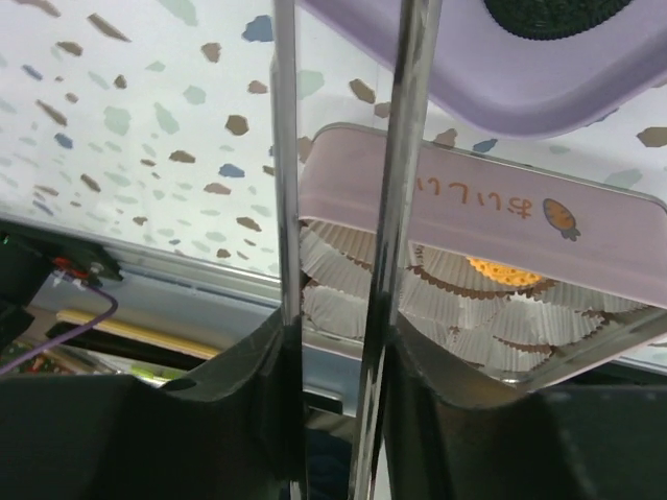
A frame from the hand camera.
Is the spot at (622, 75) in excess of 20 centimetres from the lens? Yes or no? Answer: no
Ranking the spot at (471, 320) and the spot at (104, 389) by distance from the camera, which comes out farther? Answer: the spot at (471, 320)
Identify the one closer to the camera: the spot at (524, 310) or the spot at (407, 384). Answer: the spot at (407, 384)
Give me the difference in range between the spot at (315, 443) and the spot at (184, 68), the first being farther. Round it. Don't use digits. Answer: ninety-one centimetres
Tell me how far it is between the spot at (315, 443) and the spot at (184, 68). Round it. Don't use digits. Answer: one hundred ten centimetres
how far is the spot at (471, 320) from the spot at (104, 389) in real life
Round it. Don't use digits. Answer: twenty-six centimetres
